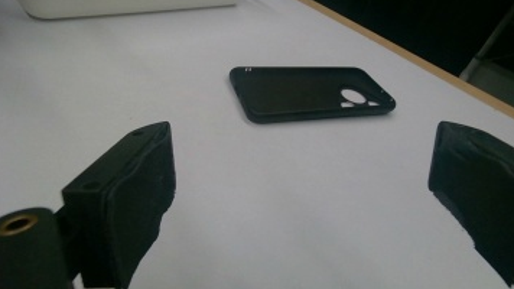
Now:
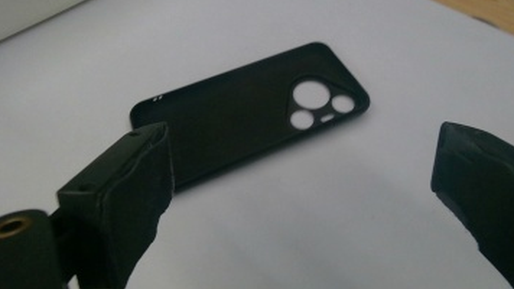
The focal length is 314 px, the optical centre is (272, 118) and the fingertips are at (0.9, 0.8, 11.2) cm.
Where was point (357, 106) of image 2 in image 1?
[386, 105]
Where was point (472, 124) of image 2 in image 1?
[468, 125]
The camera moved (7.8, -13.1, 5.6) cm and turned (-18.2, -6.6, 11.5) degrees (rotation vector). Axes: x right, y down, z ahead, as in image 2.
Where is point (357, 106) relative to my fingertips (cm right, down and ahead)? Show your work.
Same point in image 1: (386, 105)
Lens distortion: small
Corrected for the turn = (386, 105) rotated by (18.2, 6.6, -11.5) degrees = (424, -33)
Disparity in y = -33 - 106 = -139 px
Pixels from centre = -33 - 118 = -151 px
Depth = (focal length * move down - pixels from centre * move ahead) / disparity = (314 * (-13.1) - (-151) * 5.6) / (-139) = (-4113.4 - (-845.6)) / (-139) = -3267.8 / (-139) = 23.5 cm
Right of the camera = (x - centre x) * depth / focal length = (357 - 272) * 23.5 / 314 = 6.4 cm
Down from the camera = (y - centre y) * depth / focal length = (106 - 118) * 23.5 / 314 = -0.9 cm
Offset = (right, down, depth) - fingertips = (6.4, -0.9, 23.5) - (0.9, 0.8, 11.2) = (5.5, -1.7, 12.3) cm
Is that point where the fingertips would close? no
